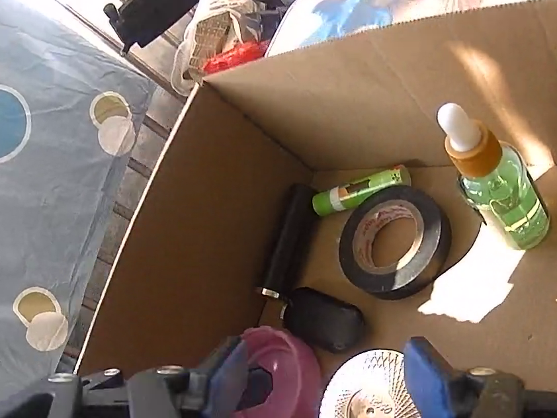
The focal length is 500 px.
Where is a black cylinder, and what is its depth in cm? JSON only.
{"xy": [290, 239], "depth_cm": 33.3}
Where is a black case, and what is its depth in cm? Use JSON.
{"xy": [326, 318], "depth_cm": 29.4}
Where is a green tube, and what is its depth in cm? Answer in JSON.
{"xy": [362, 189], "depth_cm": 31.3}
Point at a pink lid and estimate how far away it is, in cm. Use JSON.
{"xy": [280, 377], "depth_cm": 28.0}
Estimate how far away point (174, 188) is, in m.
0.286
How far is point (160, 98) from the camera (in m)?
1.570
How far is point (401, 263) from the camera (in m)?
0.274
